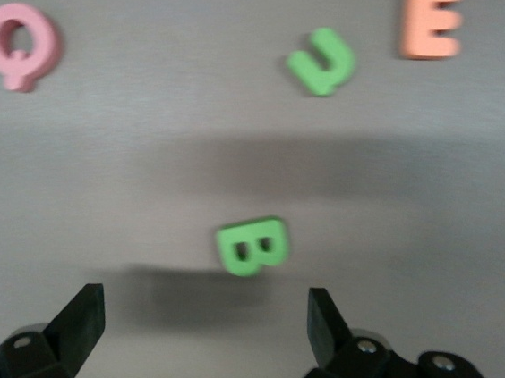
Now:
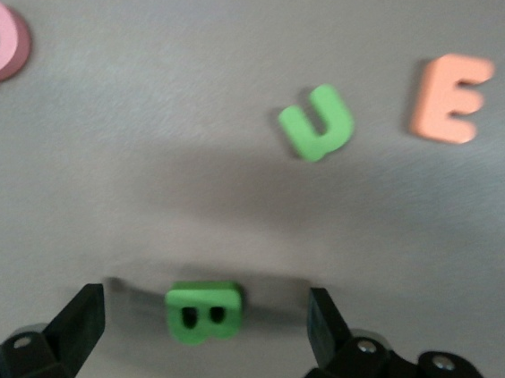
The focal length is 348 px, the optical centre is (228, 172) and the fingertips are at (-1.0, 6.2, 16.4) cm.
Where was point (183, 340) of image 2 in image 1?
[238, 270]
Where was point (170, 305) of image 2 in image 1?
[222, 244]
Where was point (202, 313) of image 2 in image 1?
[251, 245]
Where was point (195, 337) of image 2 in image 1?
[249, 266]
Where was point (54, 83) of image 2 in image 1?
[84, 74]
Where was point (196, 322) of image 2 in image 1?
[247, 254]
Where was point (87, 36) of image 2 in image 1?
[109, 27]
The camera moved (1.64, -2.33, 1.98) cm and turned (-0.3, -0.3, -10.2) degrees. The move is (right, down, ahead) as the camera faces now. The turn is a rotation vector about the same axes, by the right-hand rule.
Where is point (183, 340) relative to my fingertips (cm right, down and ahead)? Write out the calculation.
Same point in image 1: (238, 270)
Lens distortion: small
Corrected for the turn = (238, 270) rotated by (0.3, 0.3, 10.2) degrees = (222, 268)
Disparity in y = 268 - 340 = -72 px
Pixels from centre = 268 - 172 = 96 px
Depth = (focal length · move down - pixels from centre · move ahead) / disparity = (348 · (-2.33) - 96 · 1.98) / (-72) = (-810.84 - 190.08) / (-72) = -1000.92 / (-72) = 13.9 cm
Right of the camera = (x - centre x) · depth / focal length = (183 - 228) · 13.9 / 348 = -1.8 cm
Down from the camera = (y - centre y) · depth / focal length = (340 - 172) · 13.9 / 348 = 6.7 cm
From the fingertips = (right, down, depth) - fingertips = (-1.8, 6.7, 13.9) - (-1.0, 6.2, 16.4) = (-0.8, 0.5, -2.5) cm
Would the fingertips close on that exact spot? maybe
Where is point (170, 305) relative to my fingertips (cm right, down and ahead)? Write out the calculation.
Same point in image 1: (222, 244)
Lens distortion: small
Corrected for the turn = (222, 244) rotated by (0.3, 0.3, 10.2) degrees = (211, 240)
Disparity in y = 240 - 305 = -65 px
Pixels from centre = 240 - 172 = 68 px
Depth = (focal length · move down - pixels from centre · move ahead) / disparity = (348 · (-2.33) - 68 · 1.98) / (-65) = (-810.84 - 134.64) / (-65) = -945.48 / (-65) = 14.5 cm
Right of the camera = (x - centre x) · depth / focal length = (170 - 228) · 14.5 / 348 = -2.4 cm
Down from the camera = (y - centre y) · depth / focal length = (305 - 172) · 14.5 / 348 = 5.5 cm
From the fingertips = (right, down, depth) - fingertips = (-2.4, 5.5, 14.5) - (-1.0, 6.2, 16.4) = (-1.4, -0.7, -1.9) cm
Would the fingertips close on that exact spot? yes
